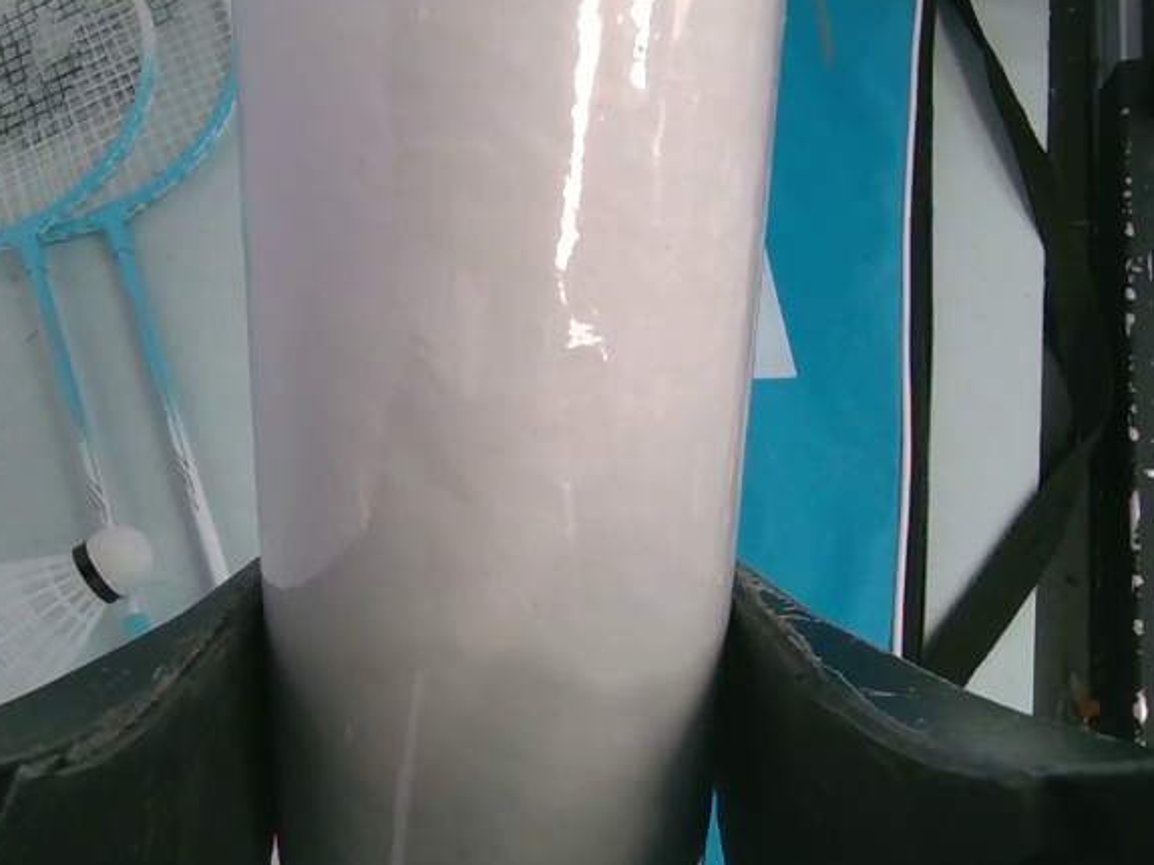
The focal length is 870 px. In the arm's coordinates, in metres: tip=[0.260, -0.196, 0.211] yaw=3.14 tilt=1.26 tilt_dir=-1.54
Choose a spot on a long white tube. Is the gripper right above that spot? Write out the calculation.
Long white tube: pixel (507, 125)
Where the gripper would land: (500, 564)
Error right in the image ≈ 0.010 m
Error up in the image ≈ 0.019 m
Image right, in the arm's axes = (cos(yaw), sin(yaw)) = (cos(3.14), sin(3.14)) = (-1.000, 0.002)
Image up, in the arm's axes = (-sin(yaw), cos(yaw)) = (-0.002, -1.000)
Move = error right · image right + error up · image up = 0.010 · (-1.000, 0.002) + 0.019 · (-0.002, -1.000) = (-0.010, -0.019) m
Goal = tip + move = (0.260, -0.196) + (-0.010, -0.019) = (0.250, -0.215) m
Length of the move = √((-0.010)² + (-0.019)²) = 0.021 m
Lined up (within 0.02 m)? 0.021 ≥ 0.02, so no
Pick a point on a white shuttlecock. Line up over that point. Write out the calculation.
White shuttlecock: pixel (11, 614)
Where the gripper would land: (500, 564)
Error right in the image ≈ -0.200 m
Error up in the image ≈ 0.027 m, after correcting for the viewing angle (in raw pixels, the point is below the landing spot)
Image right, in the arm's axes = (cos(yaw), sin(yaw)) = (cos(3.14), sin(3.14)) = (-1.000, 0.002)
Image up, in the arm's axes = (-sin(yaw), cos(yaw)) = (-0.002, -1.000)
Move = error right · image right + error up · image up = -0.200 · (-1.000, 0.002) + 0.027 · (-0.002, -1.000) = (0.200, -0.027) m
Goal = tip + move = (0.260, -0.196) + (0.200, -0.027) = (0.460, -0.223) m
Length of the move = √(0.200² + (-0.027)²) = 0.202 m
Lined up to begin with (within 0.02 m)? 0.202 ≥ 0.02, so no
